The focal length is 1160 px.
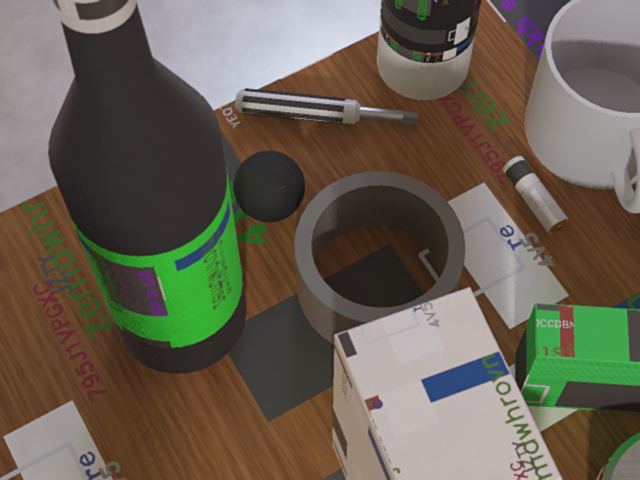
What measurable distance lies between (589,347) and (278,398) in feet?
0.577

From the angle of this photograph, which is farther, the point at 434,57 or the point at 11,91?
the point at 11,91

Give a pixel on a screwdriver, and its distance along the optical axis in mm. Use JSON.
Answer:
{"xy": [315, 108], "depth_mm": 723}

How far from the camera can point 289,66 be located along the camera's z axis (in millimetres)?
1726

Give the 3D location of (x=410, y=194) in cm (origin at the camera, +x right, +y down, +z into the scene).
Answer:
(5.1, -2.6, 65.9)

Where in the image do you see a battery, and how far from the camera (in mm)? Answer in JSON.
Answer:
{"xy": [535, 194], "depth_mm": 695}

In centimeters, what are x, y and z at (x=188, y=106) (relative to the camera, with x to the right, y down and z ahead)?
(-5.5, -5.6, 48.7)

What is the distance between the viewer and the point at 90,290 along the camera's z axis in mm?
683

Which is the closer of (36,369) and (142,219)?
(142,219)

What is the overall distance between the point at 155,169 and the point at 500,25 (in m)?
0.363

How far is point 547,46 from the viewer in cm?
66.4

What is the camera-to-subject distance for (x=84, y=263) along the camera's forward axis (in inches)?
27.20

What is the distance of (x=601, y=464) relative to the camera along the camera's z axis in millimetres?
634

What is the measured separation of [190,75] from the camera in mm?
1719

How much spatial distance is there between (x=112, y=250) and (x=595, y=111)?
28.5cm

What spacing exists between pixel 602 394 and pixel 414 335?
174 millimetres

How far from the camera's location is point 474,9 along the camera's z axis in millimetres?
679

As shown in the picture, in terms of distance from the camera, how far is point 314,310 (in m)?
0.647

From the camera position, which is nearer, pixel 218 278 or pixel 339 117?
pixel 218 278
